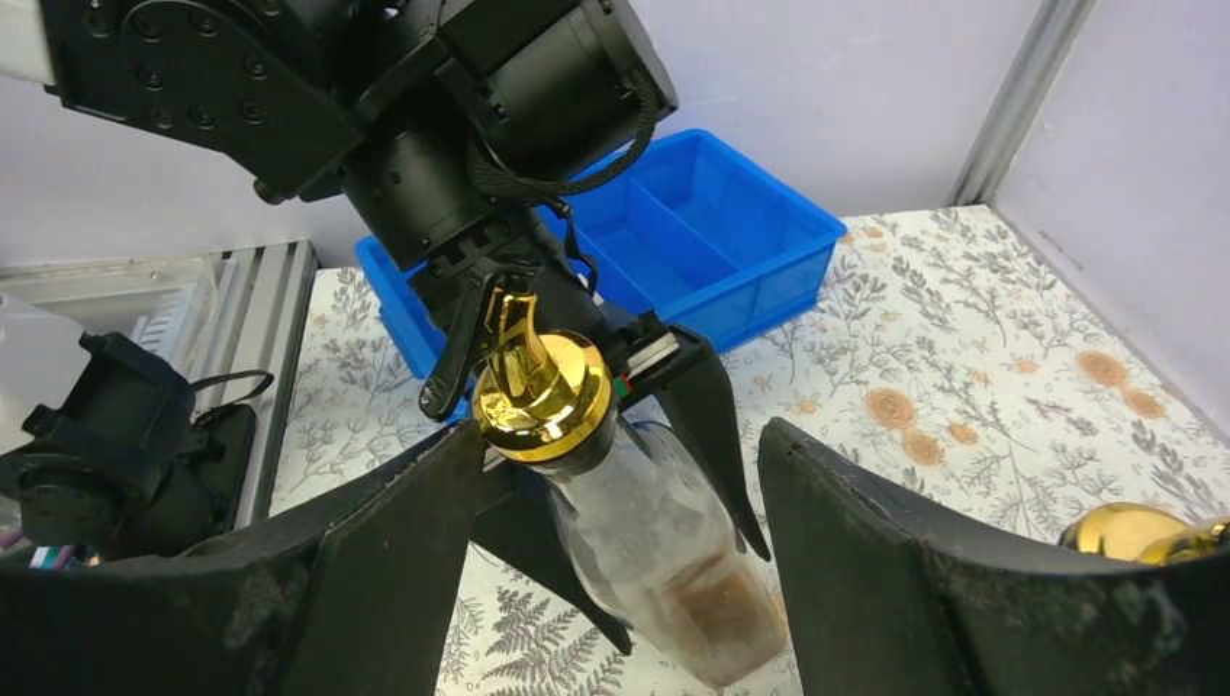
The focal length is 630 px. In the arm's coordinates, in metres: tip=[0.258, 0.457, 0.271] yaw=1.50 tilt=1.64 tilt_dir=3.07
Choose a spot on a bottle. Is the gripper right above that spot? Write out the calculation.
Bottle: at (643, 518)
Spot straight below the gripper: (617, 432)
Gap right in the image ≈ 0.007 m
Gap up in the image ≈ -0.005 m
Image right, in the arm's axes = (cos(yaw), sin(yaw)) = (cos(1.50), sin(1.50)) = (0.071, 0.997)
Image up, in the arm's axes = (-sin(yaw), cos(yaw)) = (-0.997, 0.071)
Move = gap right × image right + gap up × image up = 0.007 × (0.071, 0.997) + (-0.005) × (-0.997, 0.071) = (0.005, 0.007) m
New position = tip + move = (0.258, 0.457) + (0.005, 0.007) = (0.263, 0.464) m
Distance to move = √(0.005² + 0.007²) = 0.009 m
Lined up (within 0.02 m)? 0.009 < 0.02, so yes
